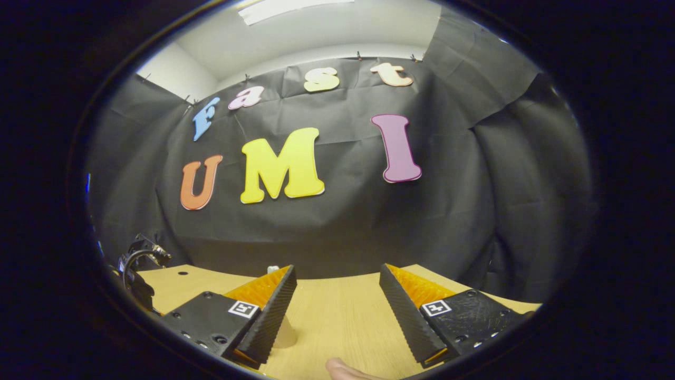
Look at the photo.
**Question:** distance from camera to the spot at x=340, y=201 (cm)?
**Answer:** From where the picture was taken, the spot at x=340, y=201 is about 58.6 cm away.

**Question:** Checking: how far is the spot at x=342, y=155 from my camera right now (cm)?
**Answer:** The z-distance from the camera to the spot at x=342, y=155 is 61.9 cm.

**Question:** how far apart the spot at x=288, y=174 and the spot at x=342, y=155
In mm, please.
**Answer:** The 3D distance between the spot at x=288, y=174 and the spot at x=342, y=155 comes to 224 mm.

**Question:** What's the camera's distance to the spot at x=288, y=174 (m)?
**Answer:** Looking through the camera, the spot at x=288, y=174 is about 0.628 m away.

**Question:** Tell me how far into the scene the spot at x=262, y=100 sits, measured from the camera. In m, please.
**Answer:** In camera coordinates, the spot at x=262, y=100 has a depth of 0.742 m.

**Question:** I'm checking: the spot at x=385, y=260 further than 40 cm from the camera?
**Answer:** yes

